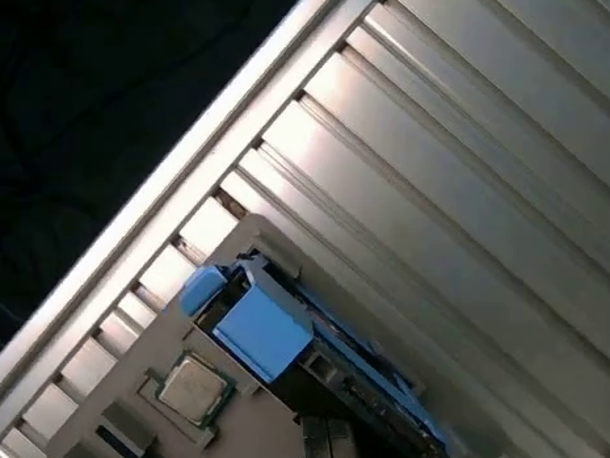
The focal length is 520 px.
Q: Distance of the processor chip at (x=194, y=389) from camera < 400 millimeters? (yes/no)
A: Yes
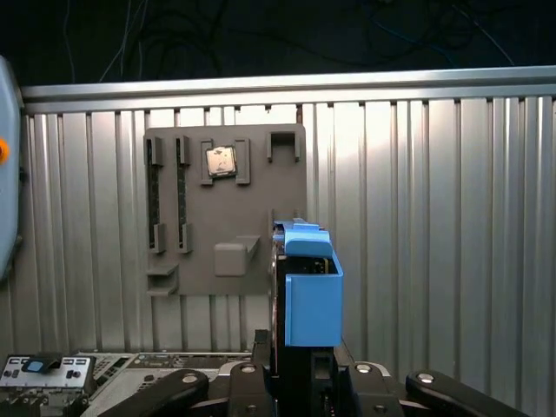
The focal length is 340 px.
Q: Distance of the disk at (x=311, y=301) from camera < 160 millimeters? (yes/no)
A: Yes
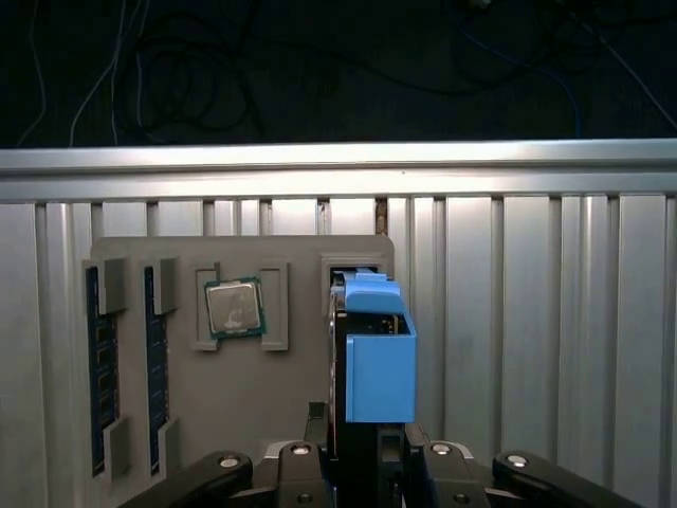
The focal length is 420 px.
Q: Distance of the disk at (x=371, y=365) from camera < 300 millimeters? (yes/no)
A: Yes
